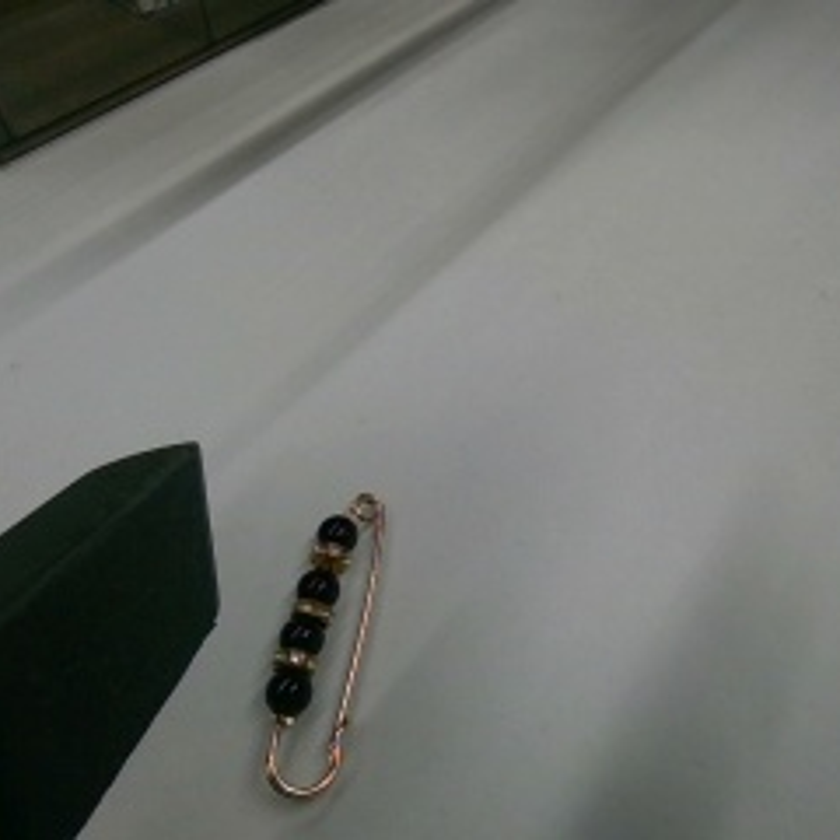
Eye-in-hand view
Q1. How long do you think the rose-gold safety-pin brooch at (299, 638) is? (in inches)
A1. 2 inches

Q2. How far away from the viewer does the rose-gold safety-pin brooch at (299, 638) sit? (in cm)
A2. 13 centimeters

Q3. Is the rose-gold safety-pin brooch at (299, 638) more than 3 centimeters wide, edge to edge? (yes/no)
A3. No

